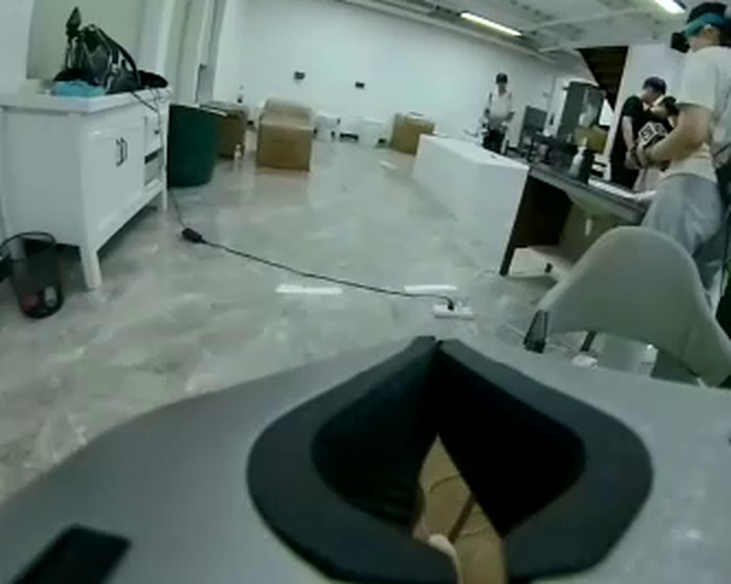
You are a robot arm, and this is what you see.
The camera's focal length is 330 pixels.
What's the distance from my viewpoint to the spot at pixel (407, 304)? 1.703m, roughly.
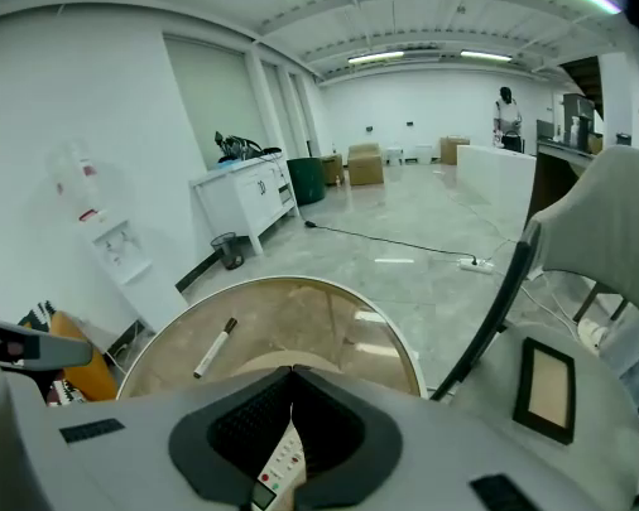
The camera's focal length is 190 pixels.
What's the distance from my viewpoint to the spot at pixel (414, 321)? 0.820m, roughly.
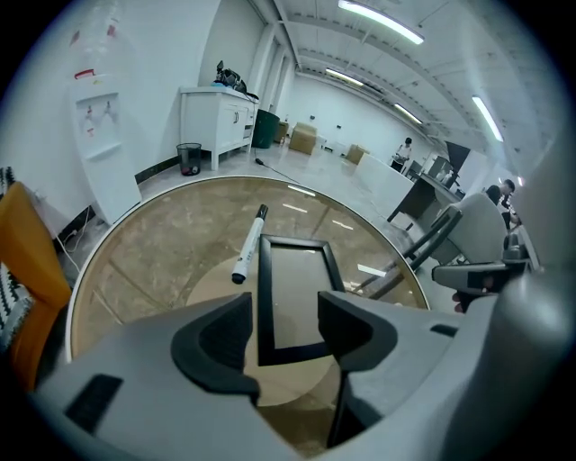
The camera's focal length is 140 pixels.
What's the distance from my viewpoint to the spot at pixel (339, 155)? 4.904m, roughly.
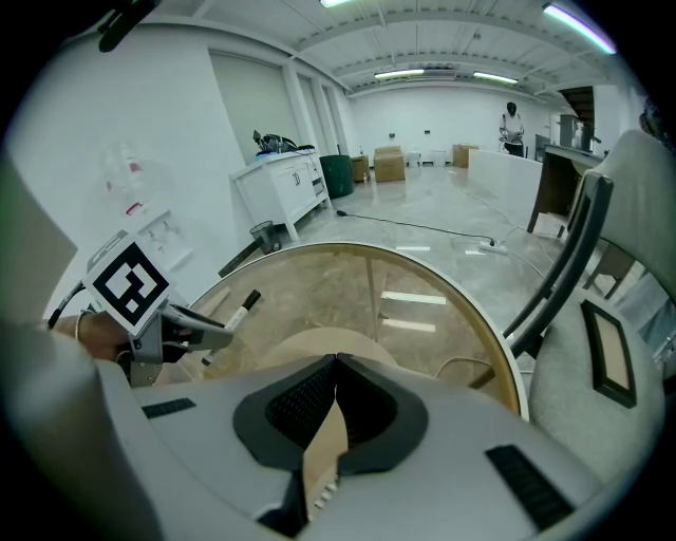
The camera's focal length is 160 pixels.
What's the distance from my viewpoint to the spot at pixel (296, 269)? 0.398m, roughly.
